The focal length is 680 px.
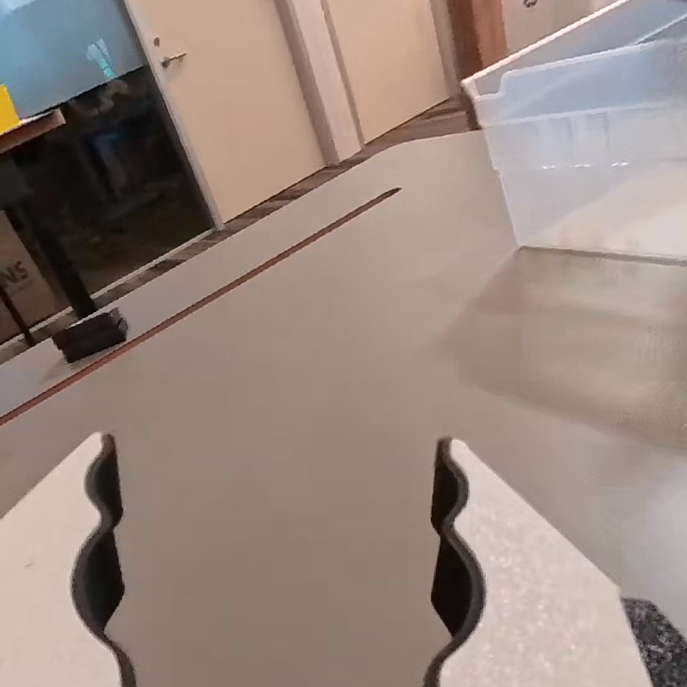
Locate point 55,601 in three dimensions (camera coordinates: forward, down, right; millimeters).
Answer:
(81, 34, -37)

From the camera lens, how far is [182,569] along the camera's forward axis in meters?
0.273

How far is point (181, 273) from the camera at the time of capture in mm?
738

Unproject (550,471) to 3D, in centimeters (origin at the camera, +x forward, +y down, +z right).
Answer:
(26.1, 5.2, 7.8)

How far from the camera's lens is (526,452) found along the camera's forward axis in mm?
277

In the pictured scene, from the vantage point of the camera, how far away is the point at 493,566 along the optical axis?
94 millimetres

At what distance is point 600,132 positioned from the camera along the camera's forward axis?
0.390 meters

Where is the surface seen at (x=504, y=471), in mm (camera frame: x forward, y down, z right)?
(270, 54, 63)

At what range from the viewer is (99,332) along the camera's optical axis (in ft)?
1.936

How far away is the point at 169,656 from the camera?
226 millimetres

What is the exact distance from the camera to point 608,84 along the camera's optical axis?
0.373 metres

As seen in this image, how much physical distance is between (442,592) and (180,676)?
15.5 cm

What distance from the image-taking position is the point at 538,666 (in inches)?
2.99
